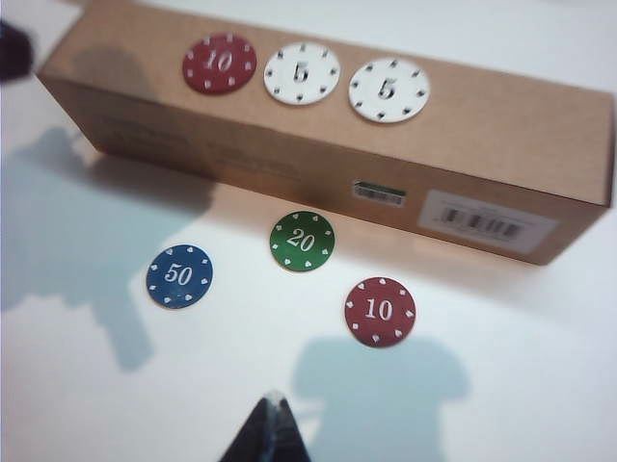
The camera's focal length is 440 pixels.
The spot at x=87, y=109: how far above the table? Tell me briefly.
Relative to the table, the height of the spot at x=87, y=109 is 0.048 m.
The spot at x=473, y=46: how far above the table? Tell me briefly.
Measured up from the table, the spot at x=473, y=46 is at 0.000 m.
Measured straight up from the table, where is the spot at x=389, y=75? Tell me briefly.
Relative to the table, the height of the spot at x=389, y=75 is 0.070 m.
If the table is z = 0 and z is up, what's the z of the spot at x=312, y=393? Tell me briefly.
Measured up from the table, the spot at x=312, y=393 is at 0.000 m.
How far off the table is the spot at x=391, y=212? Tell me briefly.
The spot at x=391, y=212 is 0.018 m above the table.
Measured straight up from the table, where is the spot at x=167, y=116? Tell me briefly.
Measured up from the table, the spot at x=167, y=116 is at 0.058 m.
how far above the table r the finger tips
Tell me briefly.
To bring its tips level with the table, the hand must descend 0.138 m.
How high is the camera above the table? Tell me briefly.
The lens's height over the table is 0.239 m.
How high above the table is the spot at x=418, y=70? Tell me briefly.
The spot at x=418, y=70 is 0.070 m above the table.
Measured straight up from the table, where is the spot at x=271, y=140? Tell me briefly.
The spot at x=271, y=140 is 0.058 m above the table.
